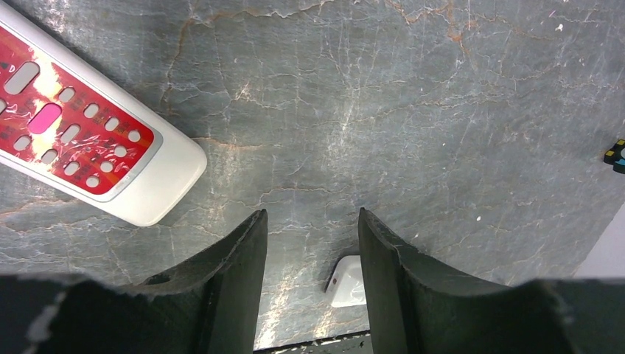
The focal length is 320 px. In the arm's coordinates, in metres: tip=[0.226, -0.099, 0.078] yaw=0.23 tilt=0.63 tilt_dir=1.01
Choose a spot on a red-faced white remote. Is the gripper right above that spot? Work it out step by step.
Red-faced white remote: at (85, 139)
Spot straight below the gripper: (263, 166)
Offset right in the image ≈ -0.086 m
Offset up in the image ≈ 0.038 m
Image right, in the arm's axes = (cos(yaw), sin(yaw)) = (cos(0.23), sin(0.23)) = (0.974, 0.228)
Image up, in the arm's axes = (-sin(yaw), cos(yaw)) = (-0.228, 0.974)
Move = offset right * image right + offset up * image up = -0.086 * (0.974, 0.228) + 0.038 * (-0.228, 0.974) = (-0.092, 0.017) m
New position = tip + move = (0.226, -0.099) + (-0.092, 0.017) = (0.134, -0.082) m
Length of the move = sqrt((-0.092)^2 + 0.017^2) = 0.094 m
Lined up (within 0.02 m)? 0.094 >= 0.02, so no
